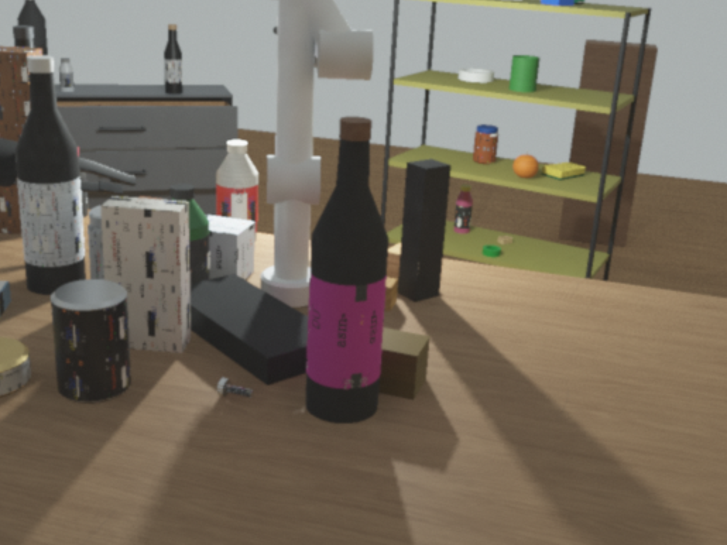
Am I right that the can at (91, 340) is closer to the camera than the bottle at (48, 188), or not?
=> yes
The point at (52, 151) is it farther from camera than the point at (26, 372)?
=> yes
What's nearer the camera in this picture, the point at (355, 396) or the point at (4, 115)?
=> point at (355, 396)
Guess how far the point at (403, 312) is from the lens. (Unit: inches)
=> 45.2
